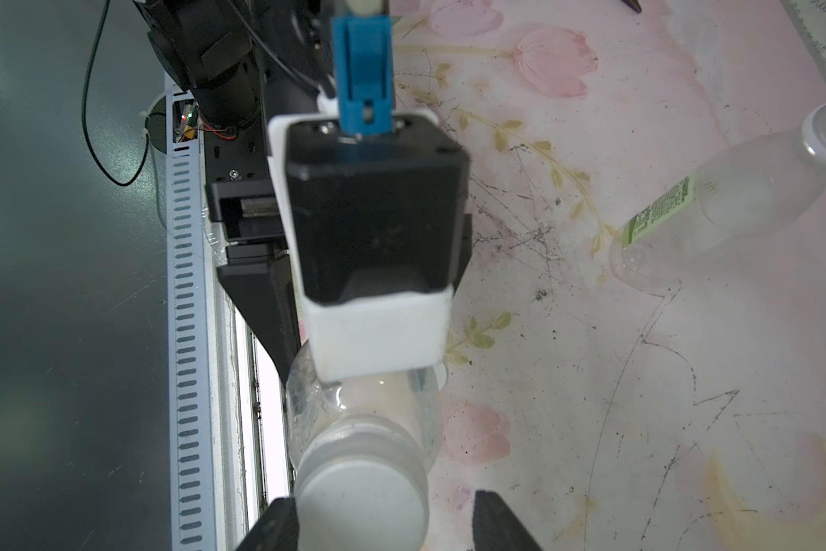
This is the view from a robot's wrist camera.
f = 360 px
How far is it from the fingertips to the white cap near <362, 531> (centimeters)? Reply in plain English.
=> The gap between the jaw tips and the white cap near <362, 531> is about 0.8cm.
